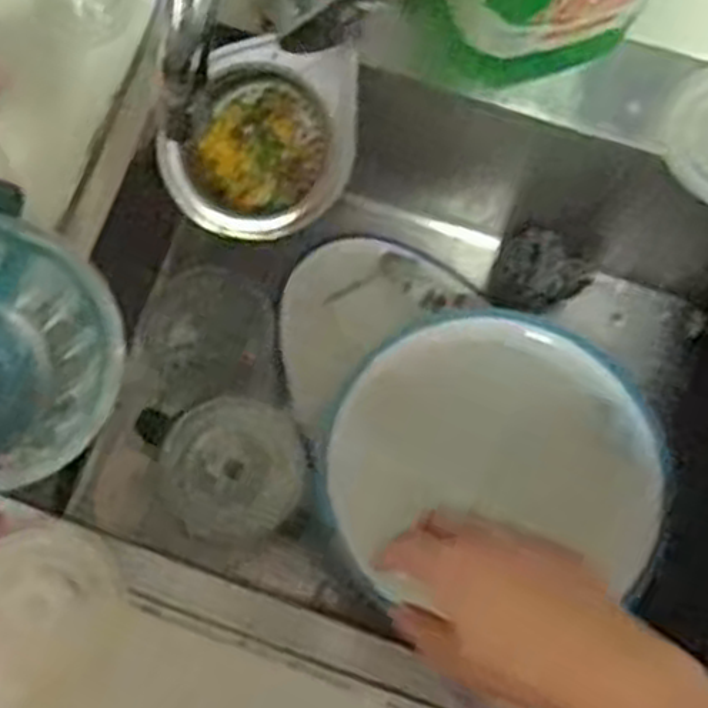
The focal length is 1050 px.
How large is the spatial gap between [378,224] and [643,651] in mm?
559

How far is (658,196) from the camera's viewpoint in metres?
0.849

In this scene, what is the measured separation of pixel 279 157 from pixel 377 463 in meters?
0.240

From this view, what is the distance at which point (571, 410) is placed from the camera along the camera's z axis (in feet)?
2.632

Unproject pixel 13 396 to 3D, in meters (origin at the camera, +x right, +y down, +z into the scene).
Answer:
(-0.141, 0.017, 0.424)

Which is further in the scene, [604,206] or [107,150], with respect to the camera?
[604,206]

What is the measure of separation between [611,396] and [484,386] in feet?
0.294

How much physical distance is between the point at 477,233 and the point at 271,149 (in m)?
0.260

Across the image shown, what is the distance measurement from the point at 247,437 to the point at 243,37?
0.282m

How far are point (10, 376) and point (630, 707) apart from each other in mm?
276

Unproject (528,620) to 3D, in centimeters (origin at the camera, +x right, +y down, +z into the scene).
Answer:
(7.1, 11.0, 46.5)

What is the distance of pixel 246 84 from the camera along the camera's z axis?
75.7cm

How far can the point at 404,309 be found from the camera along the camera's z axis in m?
0.862

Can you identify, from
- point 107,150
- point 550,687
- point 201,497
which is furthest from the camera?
point 201,497

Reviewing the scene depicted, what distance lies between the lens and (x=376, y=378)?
79.1 cm

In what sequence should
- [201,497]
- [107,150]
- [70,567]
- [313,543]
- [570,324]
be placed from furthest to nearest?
[570,324], [313,543], [201,497], [107,150], [70,567]

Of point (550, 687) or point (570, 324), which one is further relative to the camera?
point (570, 324)

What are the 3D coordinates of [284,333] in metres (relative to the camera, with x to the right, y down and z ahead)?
(-0.056, -0.017, 0.828)

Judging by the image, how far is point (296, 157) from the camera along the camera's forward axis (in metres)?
0.769

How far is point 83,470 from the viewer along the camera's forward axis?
80.9cm

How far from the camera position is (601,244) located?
874 millimetres

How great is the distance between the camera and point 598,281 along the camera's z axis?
909mm

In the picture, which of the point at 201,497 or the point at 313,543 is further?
the point at 313,543
